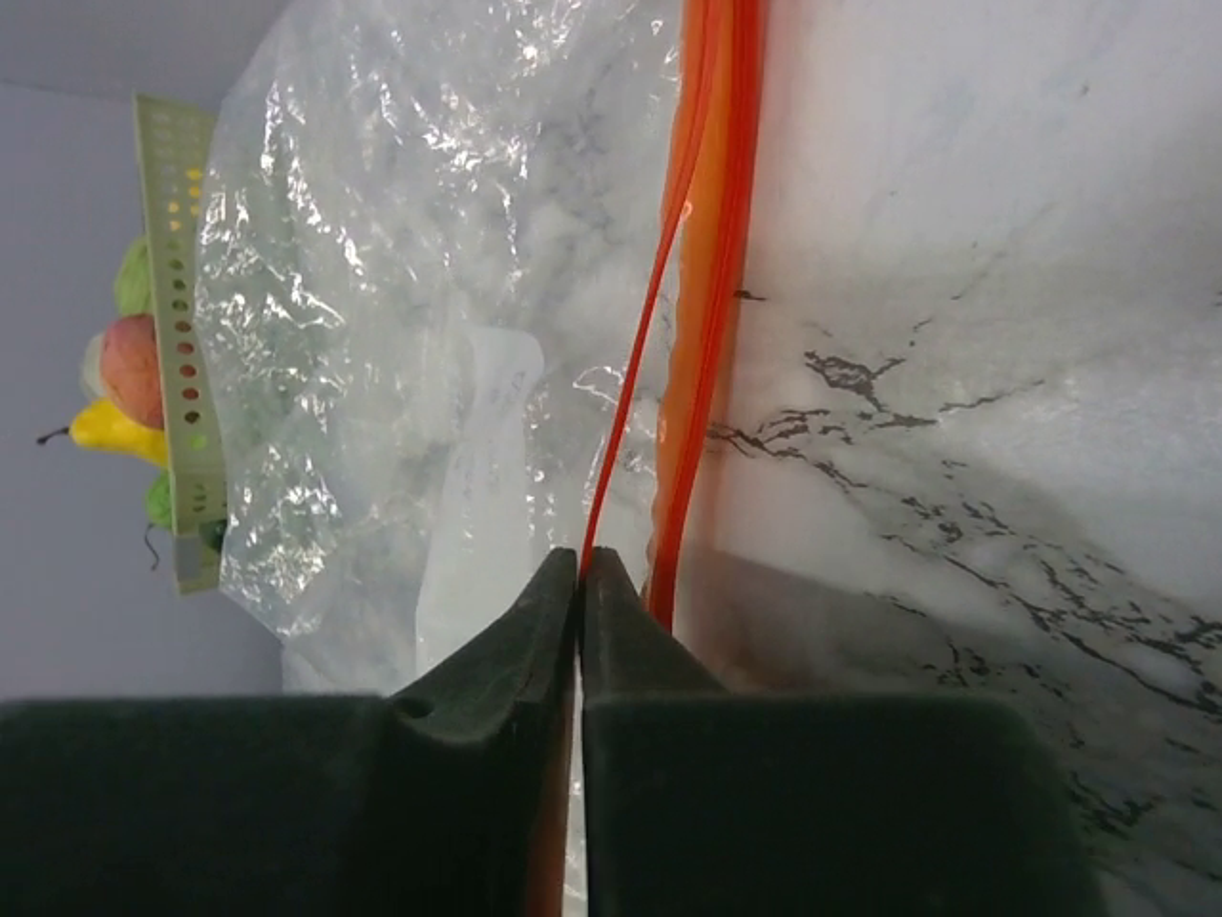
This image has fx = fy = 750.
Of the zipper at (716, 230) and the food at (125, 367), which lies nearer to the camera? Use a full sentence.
Of the zipper at (716, 230) and the food at (125, 367), the camera is closer to the zipper.
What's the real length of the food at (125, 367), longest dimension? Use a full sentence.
Based on the photo, the length of the food at (125, 367) is estimated at 5.8 cm.
